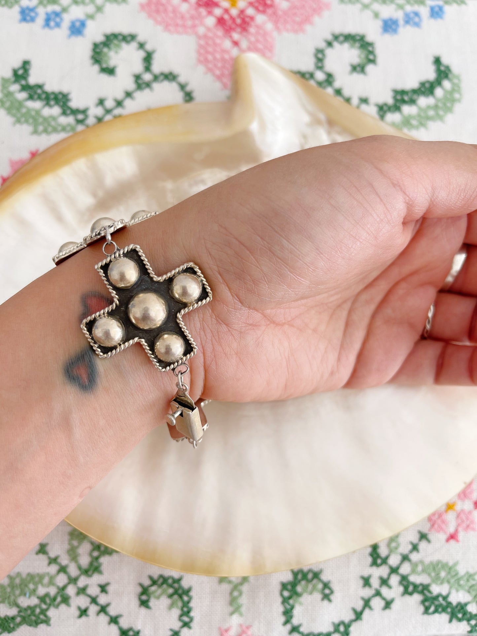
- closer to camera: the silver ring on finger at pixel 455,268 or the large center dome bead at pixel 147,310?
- It looks like the large center dome bead is nearer.
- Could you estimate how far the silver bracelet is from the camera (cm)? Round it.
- I'd say 21 cm.
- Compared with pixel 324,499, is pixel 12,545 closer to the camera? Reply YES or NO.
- YES
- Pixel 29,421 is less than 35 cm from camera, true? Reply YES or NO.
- YES
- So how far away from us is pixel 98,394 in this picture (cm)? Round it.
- Maybe 22 cm.
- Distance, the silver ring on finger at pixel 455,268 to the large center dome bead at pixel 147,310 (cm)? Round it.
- Straight line: 12 cm.
